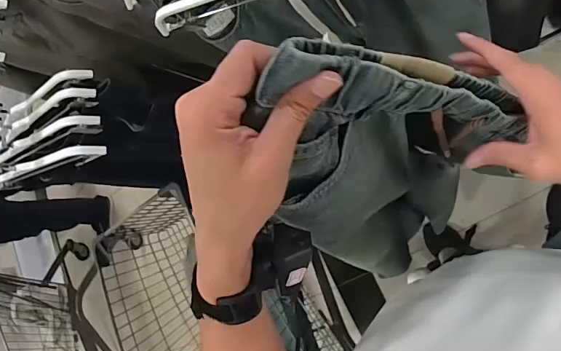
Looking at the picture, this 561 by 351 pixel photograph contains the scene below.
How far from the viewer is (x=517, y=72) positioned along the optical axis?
0.313 metres

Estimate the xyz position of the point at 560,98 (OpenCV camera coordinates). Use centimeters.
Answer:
(21.3, -6.1, 29.3)

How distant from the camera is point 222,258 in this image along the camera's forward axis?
288 millimetres

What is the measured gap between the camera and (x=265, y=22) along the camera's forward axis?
2.351ft

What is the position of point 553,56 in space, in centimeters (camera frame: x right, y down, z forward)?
(88.6, -40.2, 124.4)

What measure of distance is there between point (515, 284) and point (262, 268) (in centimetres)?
23.3

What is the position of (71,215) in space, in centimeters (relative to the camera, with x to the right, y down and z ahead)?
(-114.3, 21.3, 221.4)

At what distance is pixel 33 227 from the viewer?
2.148 meters

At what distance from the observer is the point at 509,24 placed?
104.5 cm

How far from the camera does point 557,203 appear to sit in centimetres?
123.1

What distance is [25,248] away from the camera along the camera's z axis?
2661 millimetres

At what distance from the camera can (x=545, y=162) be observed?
0.310 meters

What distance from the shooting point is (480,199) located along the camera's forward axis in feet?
4.435
